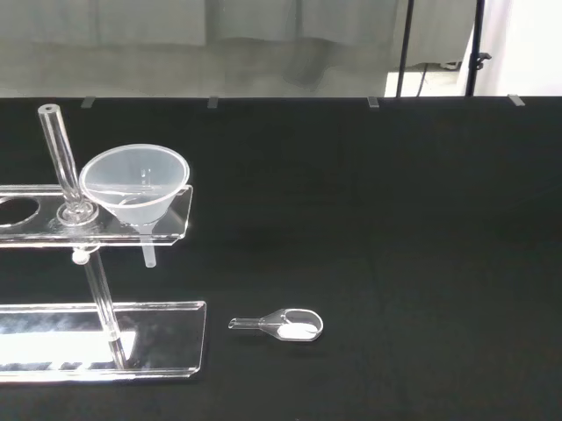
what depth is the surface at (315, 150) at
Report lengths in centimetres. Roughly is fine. about 91 cm
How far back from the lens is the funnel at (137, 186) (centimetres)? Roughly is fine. about 50 cm
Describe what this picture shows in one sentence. A white translucent funnel sits in a clear plastic stand at the left of a black surface, with a small clear scoop-like item lying nearby and a grey curtain behind.
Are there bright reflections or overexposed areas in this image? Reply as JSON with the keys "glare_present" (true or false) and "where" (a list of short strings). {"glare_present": true, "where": ["lower plate of the clear stand", "top right corner of the background"]}
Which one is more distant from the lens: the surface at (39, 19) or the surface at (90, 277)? the surface at (39, 19)
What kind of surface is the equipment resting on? A flat black tabletop or covering
